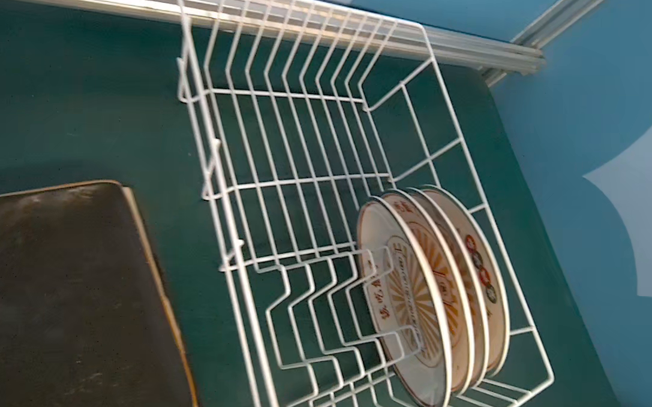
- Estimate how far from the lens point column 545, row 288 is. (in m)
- 0.675 m
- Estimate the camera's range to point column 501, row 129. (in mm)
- 758 mm
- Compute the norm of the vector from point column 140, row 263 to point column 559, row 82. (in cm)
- 76.0 cm
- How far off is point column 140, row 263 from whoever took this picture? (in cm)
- 32.8 cm
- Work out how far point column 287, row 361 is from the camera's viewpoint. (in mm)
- 397 mm
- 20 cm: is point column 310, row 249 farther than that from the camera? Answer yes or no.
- yes
